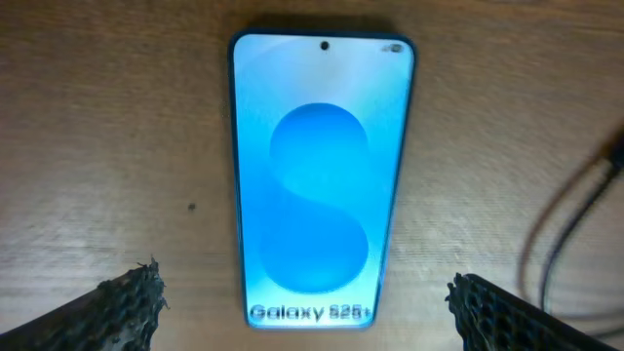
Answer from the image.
Q1. I'd like the distance from the camera to the phone at column 322, row 83.
A1. 5.1 inches

Q2. Move the end effector until it points at the phone at column 322, row 83 — how far in each direction, sideways and vertical?
A2. right: 0.2 inches, up: 1.9 inches

